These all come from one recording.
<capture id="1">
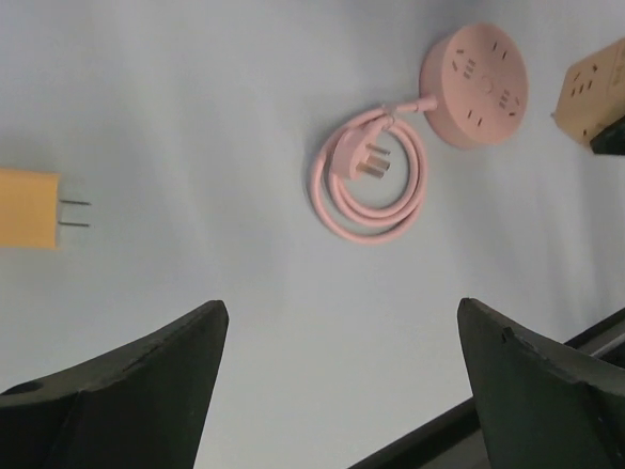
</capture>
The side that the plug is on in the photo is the right.
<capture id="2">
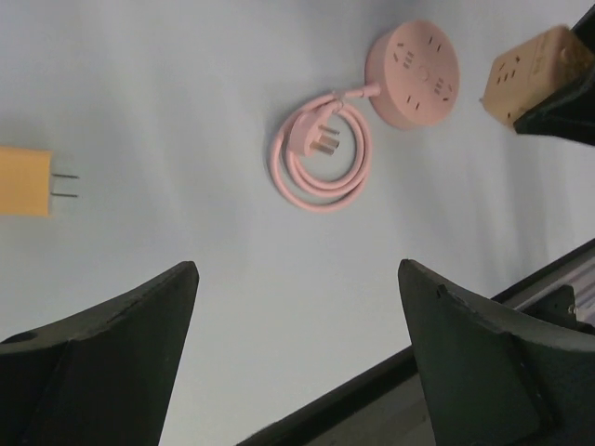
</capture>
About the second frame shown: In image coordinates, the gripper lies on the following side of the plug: left.
